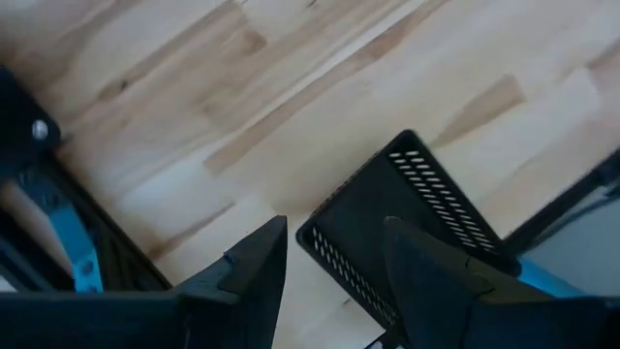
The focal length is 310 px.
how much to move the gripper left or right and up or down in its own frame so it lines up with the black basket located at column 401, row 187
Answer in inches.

right: 2.7; down: 1.9

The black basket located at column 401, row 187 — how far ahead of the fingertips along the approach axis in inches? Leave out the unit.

6.5

